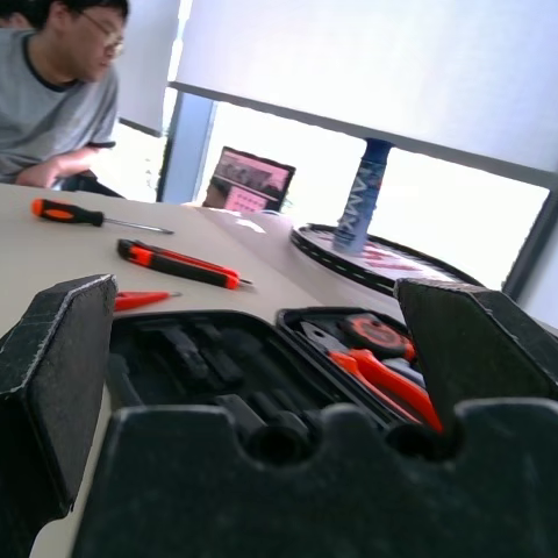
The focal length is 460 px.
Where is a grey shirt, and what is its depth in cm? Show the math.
Location: (23, 98)
Endpoints: (17, 173), (22, 31)
Size in pixels = √((22 − 17)² + (173 − 31)²) = 142 px
Actual size ≈ 34.3 cm
Distance = focal length × actual size ÷ size in pixels = 460 × 34.3 ÷ 142 = 111.1 cm
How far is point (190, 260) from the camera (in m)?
0.464
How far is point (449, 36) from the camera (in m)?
0.821
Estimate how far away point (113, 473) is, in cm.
4.6
